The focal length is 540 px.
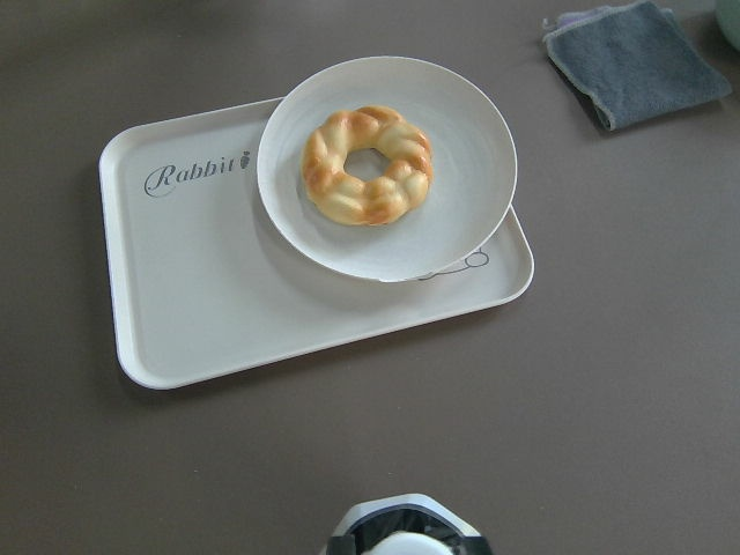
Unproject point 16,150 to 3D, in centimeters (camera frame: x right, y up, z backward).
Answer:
(-29.1, 10.7, -44.1)

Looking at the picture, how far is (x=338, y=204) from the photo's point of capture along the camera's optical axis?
39.8cm

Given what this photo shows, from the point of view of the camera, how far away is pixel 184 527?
1.116 feet

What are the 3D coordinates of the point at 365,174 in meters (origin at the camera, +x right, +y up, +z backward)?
(-0.004, 0.086, -0.433)

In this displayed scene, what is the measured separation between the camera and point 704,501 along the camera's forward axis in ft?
1.166

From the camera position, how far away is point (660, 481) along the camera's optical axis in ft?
1.179

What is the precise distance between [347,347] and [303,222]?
0.342ft

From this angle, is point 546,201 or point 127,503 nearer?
point 127,503

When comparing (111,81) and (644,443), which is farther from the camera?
(111,81)

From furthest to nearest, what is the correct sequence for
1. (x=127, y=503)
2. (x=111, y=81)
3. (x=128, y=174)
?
(x=111, y=81) > (x=128, y=174) > (x=127, y=503)

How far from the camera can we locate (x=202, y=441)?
1.183 feet

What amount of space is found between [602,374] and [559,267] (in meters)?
0.085

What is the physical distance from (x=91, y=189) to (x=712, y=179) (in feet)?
1.677

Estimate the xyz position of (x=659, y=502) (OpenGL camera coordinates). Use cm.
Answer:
(19.1, -14.7, -35.5)

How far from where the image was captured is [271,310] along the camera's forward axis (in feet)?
1.294

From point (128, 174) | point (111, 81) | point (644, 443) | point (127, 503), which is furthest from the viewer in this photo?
point (111, 81)

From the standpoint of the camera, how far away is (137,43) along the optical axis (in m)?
0.487

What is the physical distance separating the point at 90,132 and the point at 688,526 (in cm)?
53.6

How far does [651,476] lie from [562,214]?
0.664 ft

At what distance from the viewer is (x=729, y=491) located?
0.358 meters

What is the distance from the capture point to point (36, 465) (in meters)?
0.351

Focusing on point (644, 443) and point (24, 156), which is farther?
point (24, 156)

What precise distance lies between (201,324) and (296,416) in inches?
3.80
